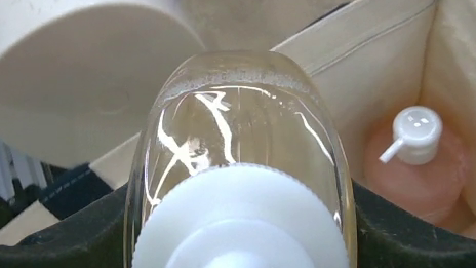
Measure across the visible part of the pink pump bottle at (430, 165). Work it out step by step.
Real size: about 7.4 cm
Opposite edges: (373, 134), (464, 184)
Size in the image = sqrt((464 - 373)^2 + (184 - 134)^2) = 104 px
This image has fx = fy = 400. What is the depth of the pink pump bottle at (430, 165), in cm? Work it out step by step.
Distance = focal length * real size / size in the image = 400 * 7.4 / 104 = 28.5 cm
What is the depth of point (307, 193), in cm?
6.9
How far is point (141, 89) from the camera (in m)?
0.428
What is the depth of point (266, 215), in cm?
6.7
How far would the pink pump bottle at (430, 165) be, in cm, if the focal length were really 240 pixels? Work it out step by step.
Distance = focal length * real size / size in the image = 240 * 7.4 / 104 = 17.1 cm
